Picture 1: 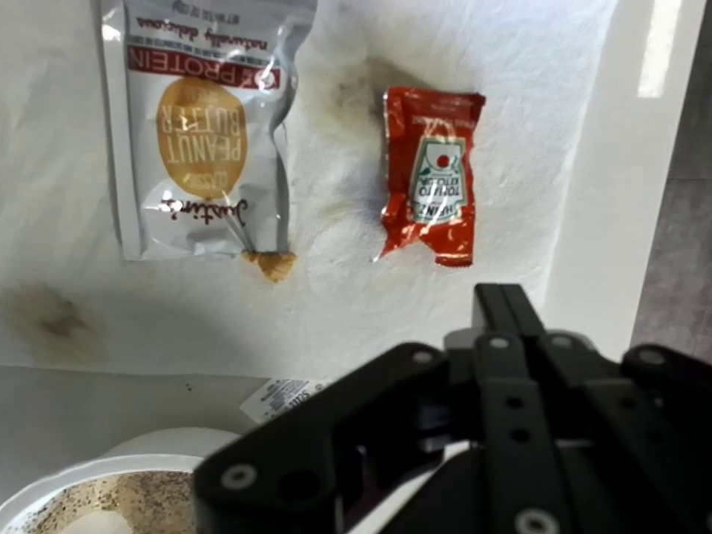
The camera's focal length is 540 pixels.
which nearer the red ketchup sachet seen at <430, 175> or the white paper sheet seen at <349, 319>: the red ketchup sachet
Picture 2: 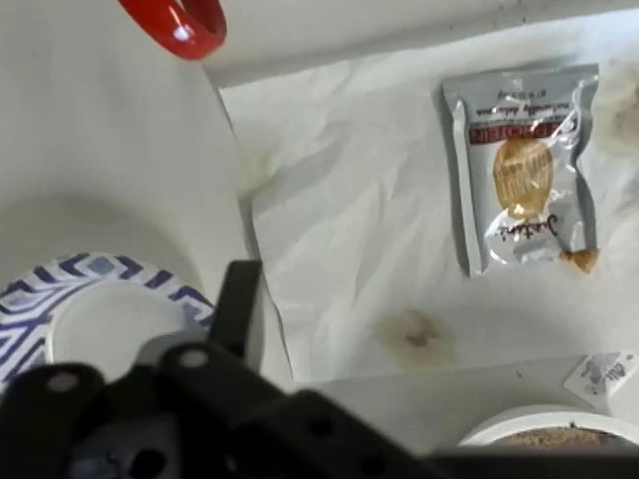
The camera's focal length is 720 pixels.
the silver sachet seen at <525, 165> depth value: 35.3 cm
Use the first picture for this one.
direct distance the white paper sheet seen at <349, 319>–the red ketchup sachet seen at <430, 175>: 7.5 cm
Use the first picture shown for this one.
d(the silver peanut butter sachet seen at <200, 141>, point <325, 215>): 5.3 cm
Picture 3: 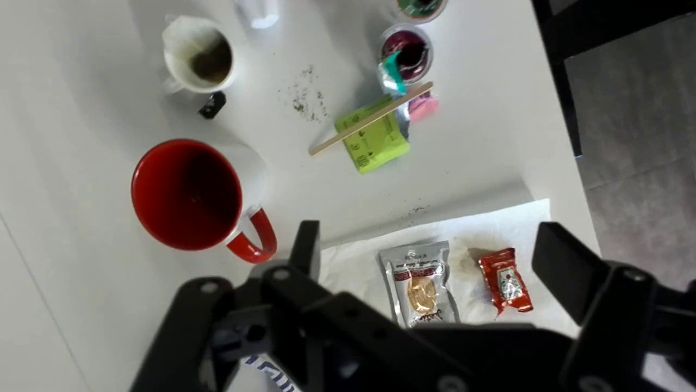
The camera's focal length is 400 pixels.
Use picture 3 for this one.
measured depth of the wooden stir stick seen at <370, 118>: 37.3 cm
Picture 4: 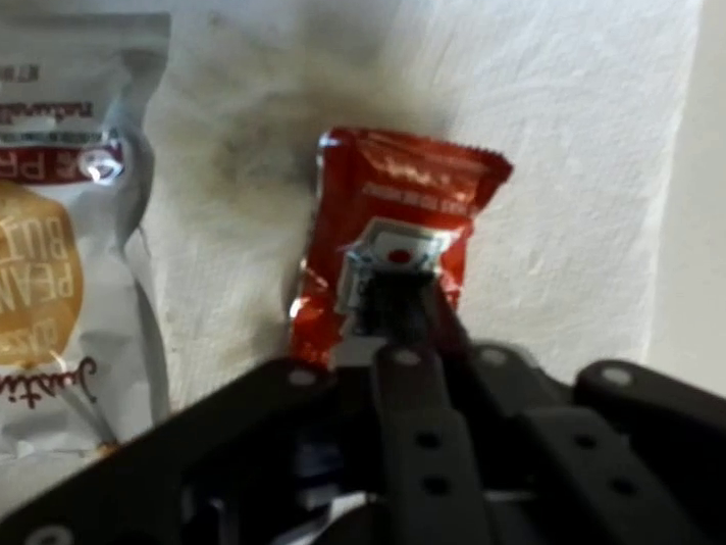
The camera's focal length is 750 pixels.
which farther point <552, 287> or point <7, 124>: point <552, 287>
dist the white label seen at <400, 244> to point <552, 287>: 4.2 cm
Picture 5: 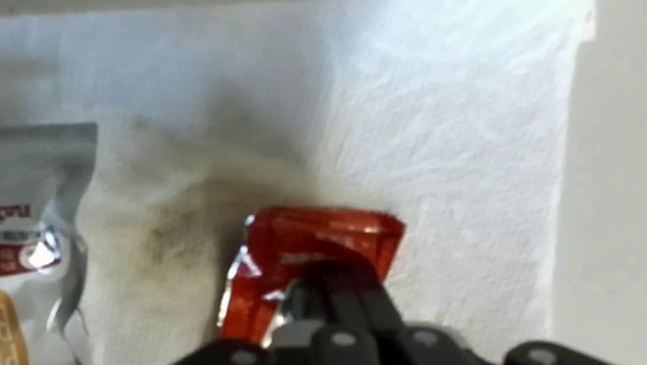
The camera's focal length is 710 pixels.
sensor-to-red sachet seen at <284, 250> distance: 16.0 cm
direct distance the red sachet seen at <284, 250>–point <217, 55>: 4.5 cm
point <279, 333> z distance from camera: 14.5 cm
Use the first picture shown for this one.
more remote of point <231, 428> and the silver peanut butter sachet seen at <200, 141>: point <231, 428>
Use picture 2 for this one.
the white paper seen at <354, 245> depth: 38.0 cm
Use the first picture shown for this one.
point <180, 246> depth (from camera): 22.0 cm
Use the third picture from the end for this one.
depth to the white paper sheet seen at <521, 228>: 40.0 cm
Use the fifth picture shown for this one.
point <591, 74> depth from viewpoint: 17.4 cm
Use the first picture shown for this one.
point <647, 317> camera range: 121.3 cm
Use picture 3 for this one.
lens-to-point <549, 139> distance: 38.8 cm
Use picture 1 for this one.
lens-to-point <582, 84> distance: 19.7 cm
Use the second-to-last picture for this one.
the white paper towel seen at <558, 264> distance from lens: 17.6 cm
